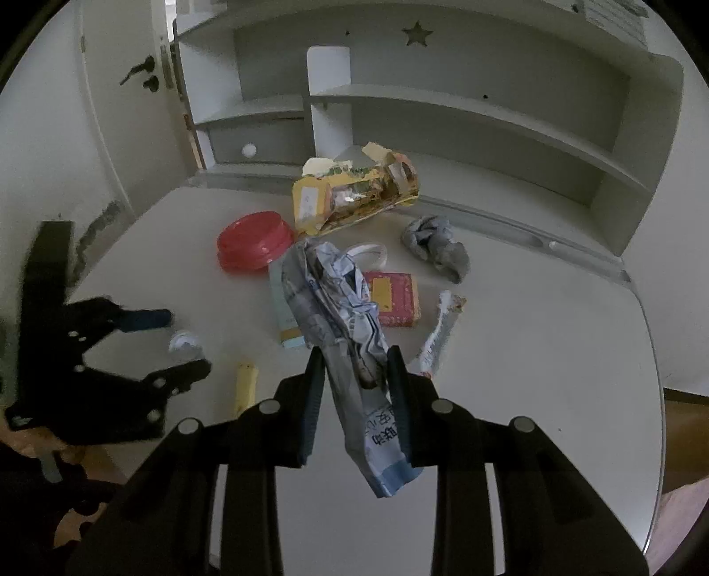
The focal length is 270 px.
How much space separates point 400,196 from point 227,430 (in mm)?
259

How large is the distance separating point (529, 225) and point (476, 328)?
0.198 meters

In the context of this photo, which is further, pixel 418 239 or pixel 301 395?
pixel 418 239

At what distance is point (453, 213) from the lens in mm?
311

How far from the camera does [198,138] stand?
0.392m

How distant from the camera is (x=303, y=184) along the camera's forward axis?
269mm

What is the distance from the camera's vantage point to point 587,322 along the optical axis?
0.659 feet

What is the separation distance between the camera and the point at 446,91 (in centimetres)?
33.2

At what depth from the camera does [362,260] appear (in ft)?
0.854

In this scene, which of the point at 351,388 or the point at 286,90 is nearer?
the point at 351,388

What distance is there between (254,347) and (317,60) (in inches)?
14.18

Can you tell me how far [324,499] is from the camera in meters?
0.130

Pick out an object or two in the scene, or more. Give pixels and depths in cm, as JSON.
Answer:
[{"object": "cup", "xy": [183, 343], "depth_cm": 20.1}, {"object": "crumpled blue-and-white paper wrapper", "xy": [341, 318], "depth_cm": 12.4}]

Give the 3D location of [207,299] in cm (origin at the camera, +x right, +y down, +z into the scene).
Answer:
(-14.1, 0.8, 23.4)

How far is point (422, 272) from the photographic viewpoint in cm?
24.8

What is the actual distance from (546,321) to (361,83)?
444mm

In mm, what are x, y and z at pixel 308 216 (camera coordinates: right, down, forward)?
(-50, -80, 283)

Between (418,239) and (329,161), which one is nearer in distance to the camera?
(418,239)
